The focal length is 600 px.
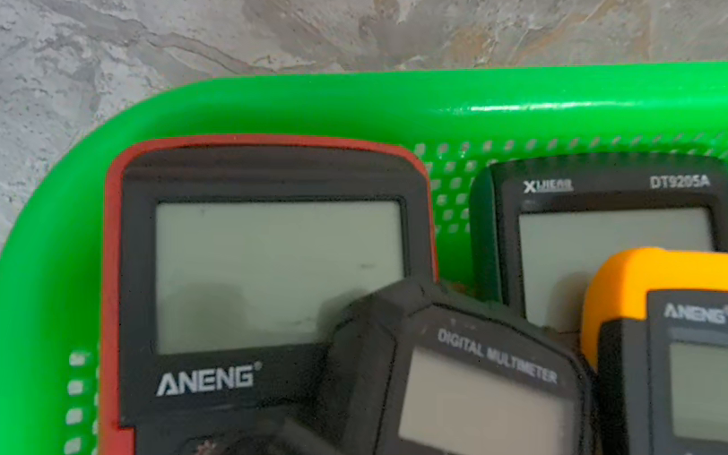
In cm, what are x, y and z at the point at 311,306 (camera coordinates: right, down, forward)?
(-1.2, 1.8, 15.5)

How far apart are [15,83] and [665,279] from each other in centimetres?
27.5

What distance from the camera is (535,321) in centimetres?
17.4

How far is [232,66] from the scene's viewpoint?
0.28m

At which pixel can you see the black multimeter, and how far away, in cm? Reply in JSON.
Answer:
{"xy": [481, 416], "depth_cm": 13.4}

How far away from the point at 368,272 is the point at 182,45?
176 millimetres

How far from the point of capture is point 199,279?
0.15 metres

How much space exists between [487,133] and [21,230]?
5.17 inches

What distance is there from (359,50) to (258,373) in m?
0.18

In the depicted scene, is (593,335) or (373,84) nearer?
(593,335)

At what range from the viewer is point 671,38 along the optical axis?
0.930ft

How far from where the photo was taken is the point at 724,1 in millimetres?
286

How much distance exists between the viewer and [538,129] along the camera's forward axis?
0.18m

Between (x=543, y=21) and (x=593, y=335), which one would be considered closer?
(x=593, y=335)

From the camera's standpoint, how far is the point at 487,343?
0.458 feet

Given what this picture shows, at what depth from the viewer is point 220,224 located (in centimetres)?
15.4

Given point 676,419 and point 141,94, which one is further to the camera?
point 141,94

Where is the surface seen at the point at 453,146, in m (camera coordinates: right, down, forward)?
(0.029, -0.024, 0.189)
